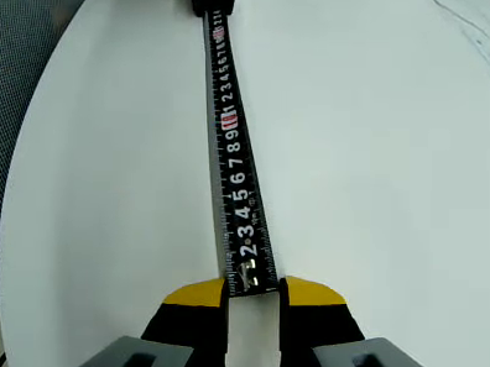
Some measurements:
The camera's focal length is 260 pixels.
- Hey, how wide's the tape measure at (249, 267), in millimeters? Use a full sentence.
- The real-world width of the tape measure at (249, 267) is close to 24mm.
